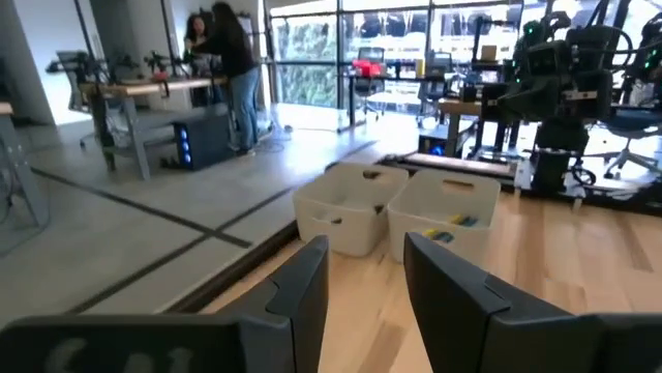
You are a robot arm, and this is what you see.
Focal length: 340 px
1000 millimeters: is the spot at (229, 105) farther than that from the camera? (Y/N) Y.
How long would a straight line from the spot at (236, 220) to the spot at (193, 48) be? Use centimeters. About 206 centimeters.
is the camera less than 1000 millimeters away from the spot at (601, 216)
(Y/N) Y.
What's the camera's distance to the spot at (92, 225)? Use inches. About 95 inches.
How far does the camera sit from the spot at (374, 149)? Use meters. About 4.09 meters.
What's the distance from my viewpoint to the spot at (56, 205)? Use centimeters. About 272 centimeters.
